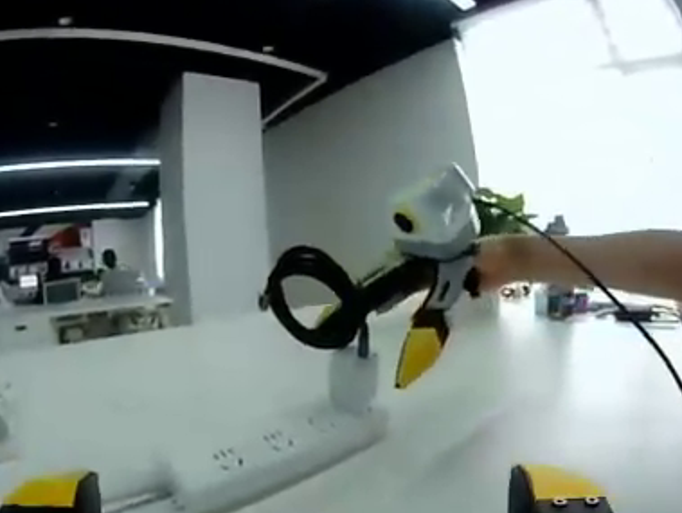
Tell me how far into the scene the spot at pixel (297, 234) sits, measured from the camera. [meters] Roughly 3.773 m.
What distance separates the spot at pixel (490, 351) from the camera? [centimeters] 58.7 cm or so.
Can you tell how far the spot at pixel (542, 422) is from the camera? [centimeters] 31.0 cm or so.
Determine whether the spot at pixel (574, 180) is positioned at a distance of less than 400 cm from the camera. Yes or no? Yes
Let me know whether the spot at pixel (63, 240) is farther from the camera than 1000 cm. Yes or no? No
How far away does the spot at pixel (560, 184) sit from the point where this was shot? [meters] Approximately 2.081 m.
